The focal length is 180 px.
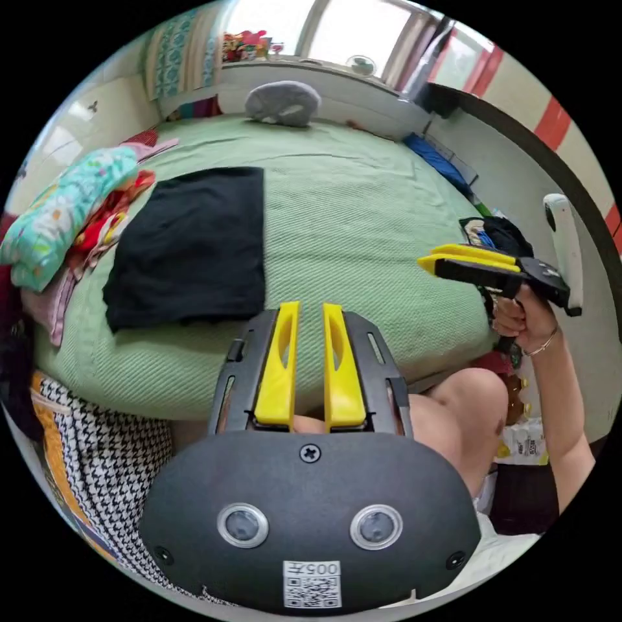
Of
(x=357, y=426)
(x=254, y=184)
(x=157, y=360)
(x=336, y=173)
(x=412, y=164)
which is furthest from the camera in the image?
(x=412, y=164)

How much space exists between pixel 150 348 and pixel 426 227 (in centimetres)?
78.9

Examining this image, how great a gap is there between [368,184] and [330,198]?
0.217 meters

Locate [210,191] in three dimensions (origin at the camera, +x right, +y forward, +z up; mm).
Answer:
(-255, 349, 308)

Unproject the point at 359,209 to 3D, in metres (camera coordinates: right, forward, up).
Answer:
(0.133, 0.458, 0.300)

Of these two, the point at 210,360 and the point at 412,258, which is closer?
the point at 210,360

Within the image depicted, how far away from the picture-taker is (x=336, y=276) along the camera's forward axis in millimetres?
359

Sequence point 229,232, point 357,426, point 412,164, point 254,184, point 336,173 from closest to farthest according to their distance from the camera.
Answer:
point 357,426 < point 229,232 < point 254,184 < point 336,173 < point 412,164

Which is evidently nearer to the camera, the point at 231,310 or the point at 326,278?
the point at 231,310

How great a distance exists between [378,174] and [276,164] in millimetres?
412

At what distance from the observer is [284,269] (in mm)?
340

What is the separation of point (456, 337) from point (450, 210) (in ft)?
2.147

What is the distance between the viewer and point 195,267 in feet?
0.933

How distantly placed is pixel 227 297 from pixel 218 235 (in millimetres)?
141

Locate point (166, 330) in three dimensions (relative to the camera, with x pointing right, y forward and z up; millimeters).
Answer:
(-255, 257, -25)

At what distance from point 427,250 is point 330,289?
13.73 inches

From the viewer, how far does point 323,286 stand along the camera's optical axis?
344 mm

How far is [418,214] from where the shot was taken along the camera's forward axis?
1.715 ft

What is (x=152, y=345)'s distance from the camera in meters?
0.242

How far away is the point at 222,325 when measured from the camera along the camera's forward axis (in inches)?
11.24

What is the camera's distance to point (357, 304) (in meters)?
0.343

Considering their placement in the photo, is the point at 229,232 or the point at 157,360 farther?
the point at 229,232

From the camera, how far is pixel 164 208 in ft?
0.987
